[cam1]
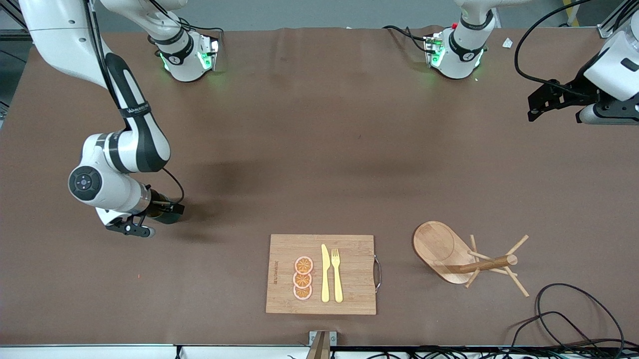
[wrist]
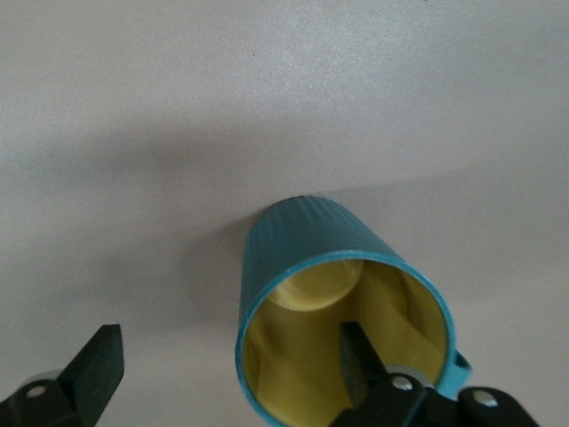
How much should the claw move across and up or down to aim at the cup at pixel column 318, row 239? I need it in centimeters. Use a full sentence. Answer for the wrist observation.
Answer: To line the gripper up with the cup at pixel column 318, row 239, it should move 3.6 cm right and 4.1 cm up.
